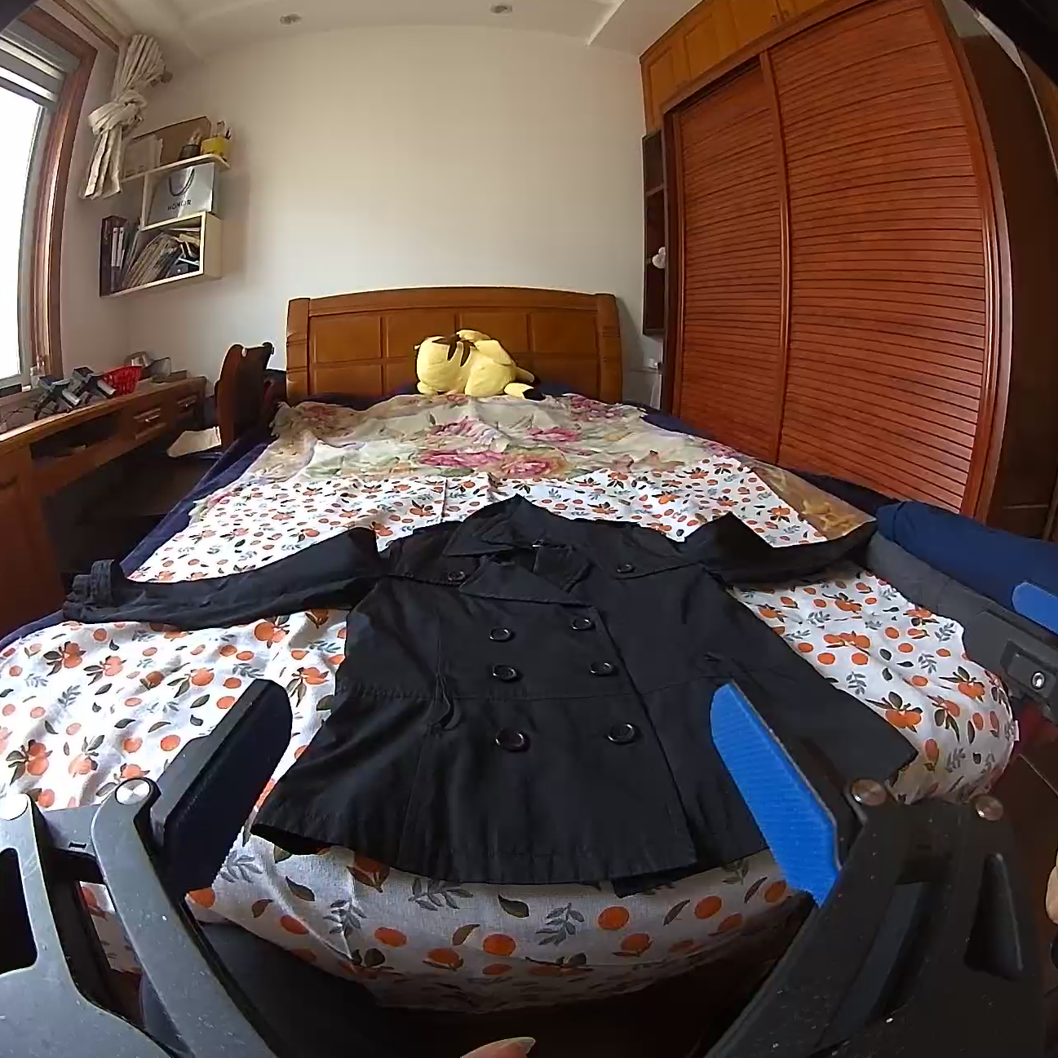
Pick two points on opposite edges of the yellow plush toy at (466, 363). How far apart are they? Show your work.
True size ≈ 36.0 cm
Endpoints: (417, 363), (514, 363)
Size in the image = 514 − 417 = 97 px
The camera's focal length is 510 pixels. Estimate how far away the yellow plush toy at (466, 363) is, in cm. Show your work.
Depth = focal length × true size ÷ size in the image = 510 × 36.0 ÷ 97 = 189.3 cm
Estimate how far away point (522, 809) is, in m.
0.29
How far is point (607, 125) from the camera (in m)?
1.66
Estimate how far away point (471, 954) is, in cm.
23.3
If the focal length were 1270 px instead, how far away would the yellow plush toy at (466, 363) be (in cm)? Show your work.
Depth = focal length × true size ÷ size in the image = 1270 × 36.0 ÷ 97 = 471.3 cm
